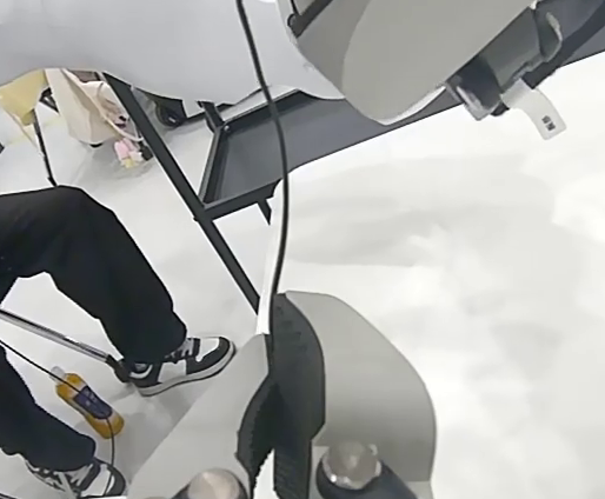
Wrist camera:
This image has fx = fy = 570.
The photo places the spot at (139, 354) at a depth of 116.1 centimetres.
Of the spot at (10, 428) and the spot at (127, 167), the one with the larger depth is the spot at (127, 167).
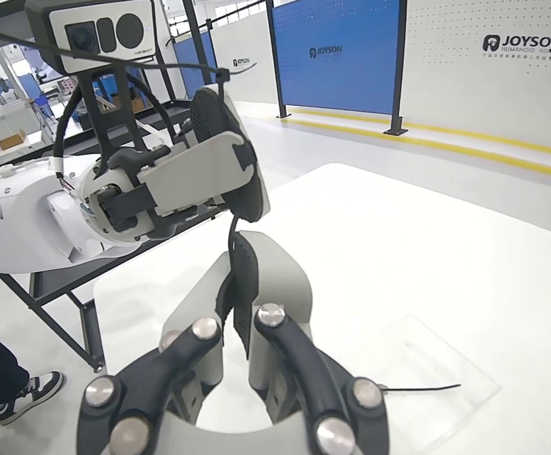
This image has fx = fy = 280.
The photo places the spot at (422, 82) at a depth of 211.9 centimetres.
Of the spot at (259, 46) and the spot at (284, 23), the one with the larger depth is the spot at (259, 46).
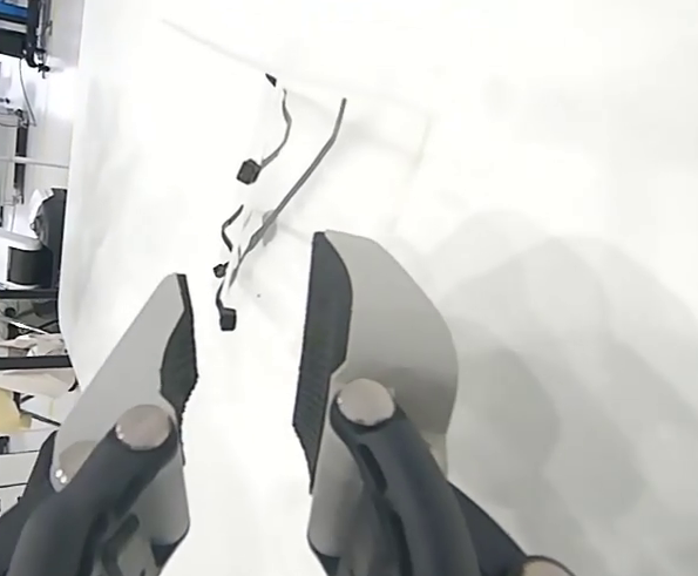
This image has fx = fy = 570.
The photo places the spot at (439, 245) at a depth of 14.0 centimetres.
Of the spot at (107, 151) and the spot at (475, 282), the one with the larger depth is the spot at (107, 151).
